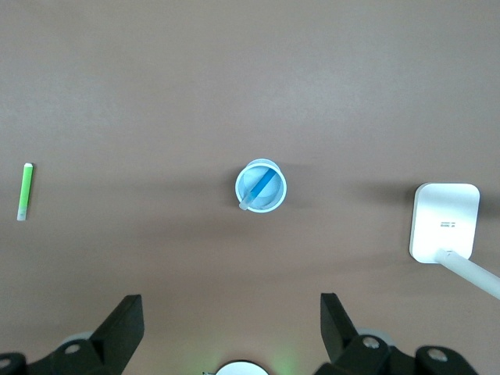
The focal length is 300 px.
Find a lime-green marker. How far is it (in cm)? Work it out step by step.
Position in the image: (28, 167)
Edges: (20, 221), (29, 163)
Apparent size = √((29 − 20)² + (221 − 163)²) = 59 px
Real size ≈ 13.3 cm
Depth = focal length × real size / apparent size = 300 × 13.3 / 59 = 67.6 cm
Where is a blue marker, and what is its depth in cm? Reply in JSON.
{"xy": [254, 194], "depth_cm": 58.7}
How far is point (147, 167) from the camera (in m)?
0.641
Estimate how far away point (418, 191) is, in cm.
60.8
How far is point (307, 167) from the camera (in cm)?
62.1
